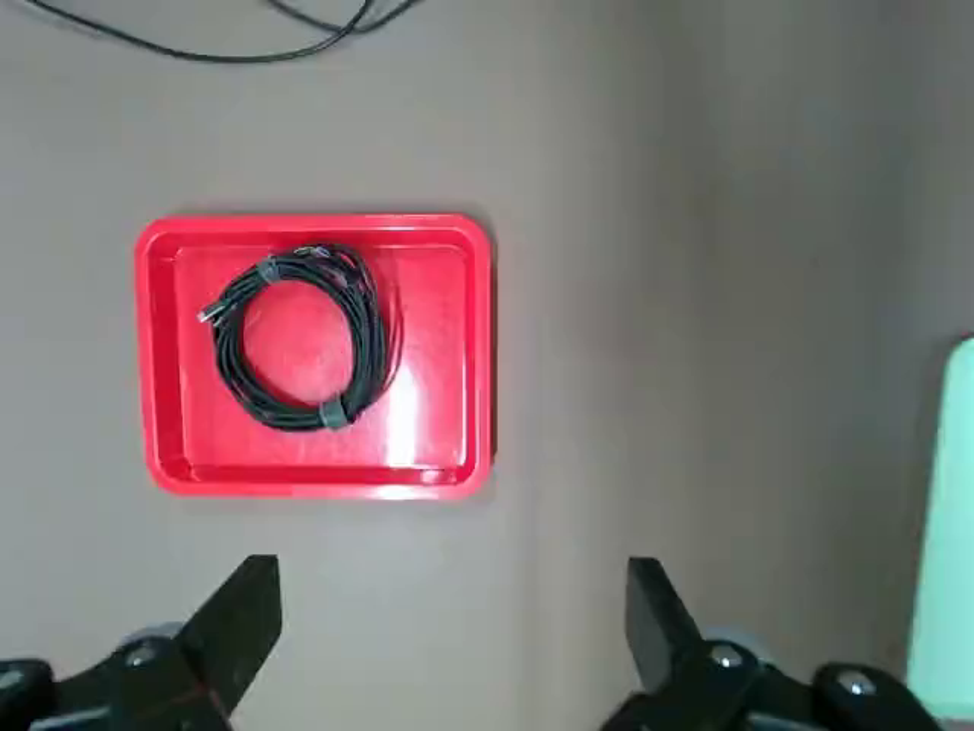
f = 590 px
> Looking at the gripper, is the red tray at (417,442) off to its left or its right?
left
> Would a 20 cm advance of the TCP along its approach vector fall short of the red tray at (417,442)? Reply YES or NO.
YES
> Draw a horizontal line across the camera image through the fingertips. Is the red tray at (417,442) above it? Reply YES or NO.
YES
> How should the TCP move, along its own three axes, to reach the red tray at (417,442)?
left 7.1 cm, down 7.2 cm and forward 42.6 cm
